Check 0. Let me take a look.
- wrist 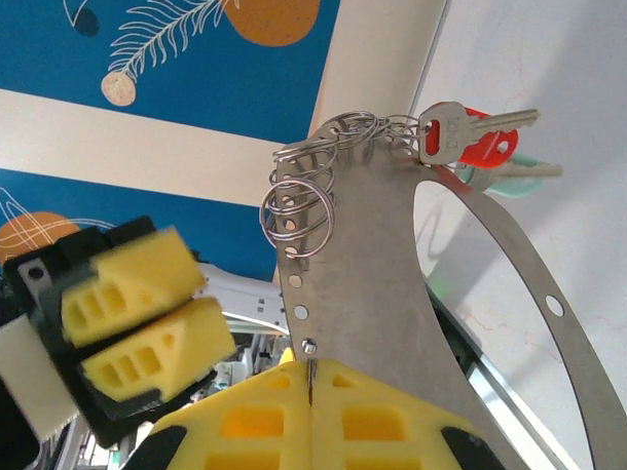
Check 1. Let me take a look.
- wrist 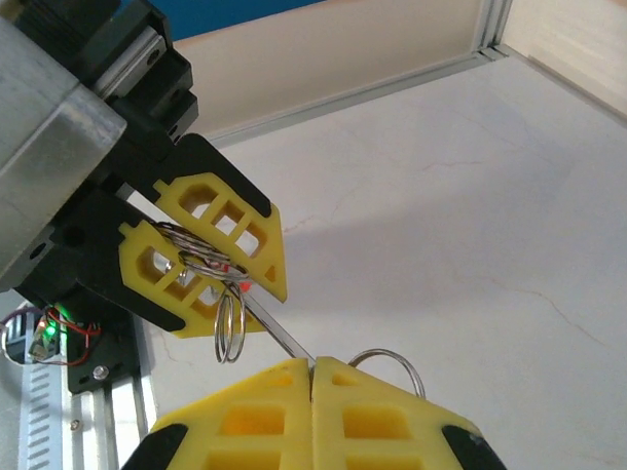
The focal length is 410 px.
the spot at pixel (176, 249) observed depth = 0.127 m.
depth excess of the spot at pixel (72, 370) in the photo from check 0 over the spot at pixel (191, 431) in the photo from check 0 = 0.105 m.
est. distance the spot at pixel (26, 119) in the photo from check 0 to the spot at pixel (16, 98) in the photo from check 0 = 0.032 m.
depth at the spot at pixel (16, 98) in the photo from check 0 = 0.589 m.
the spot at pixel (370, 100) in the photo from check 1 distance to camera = 0.688 m.
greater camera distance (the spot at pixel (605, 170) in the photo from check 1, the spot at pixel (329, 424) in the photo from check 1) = The spot at pixel (605, 170) in the photo from check 1.
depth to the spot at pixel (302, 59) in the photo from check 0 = 0.643 m.
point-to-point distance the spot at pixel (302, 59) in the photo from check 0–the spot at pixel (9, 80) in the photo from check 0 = 0.435 m.
